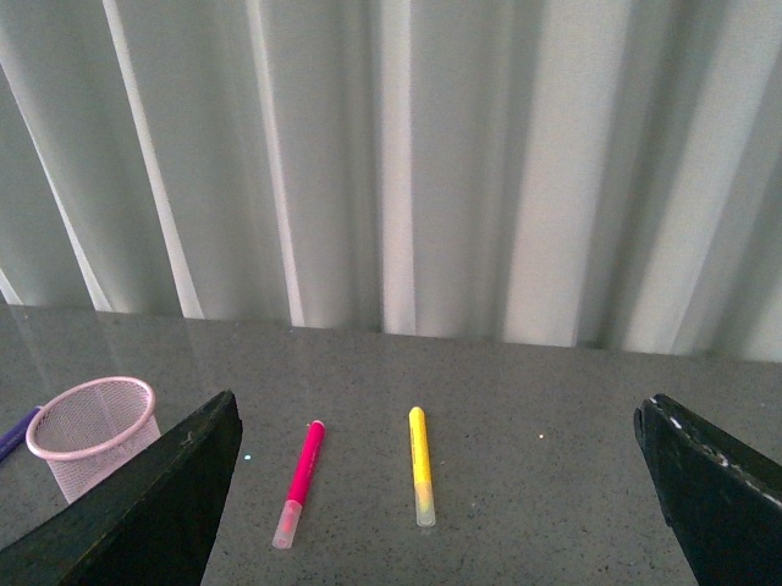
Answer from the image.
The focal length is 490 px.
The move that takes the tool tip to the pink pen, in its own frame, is 8.7 cm left, 28.8 cm down and 23.1 cm forward.
